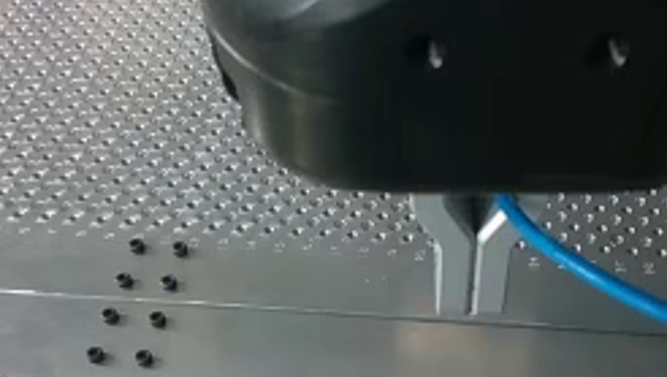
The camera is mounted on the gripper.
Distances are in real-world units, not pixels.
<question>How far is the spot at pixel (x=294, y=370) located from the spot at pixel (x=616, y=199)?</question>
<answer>27.4 cm</answer>
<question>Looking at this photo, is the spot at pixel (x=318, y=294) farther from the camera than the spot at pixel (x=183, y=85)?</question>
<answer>no</answer>
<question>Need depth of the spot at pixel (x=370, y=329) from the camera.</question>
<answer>52.9 cm</answer>
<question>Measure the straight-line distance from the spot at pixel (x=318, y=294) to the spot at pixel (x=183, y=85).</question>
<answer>25.5 cm</answer>
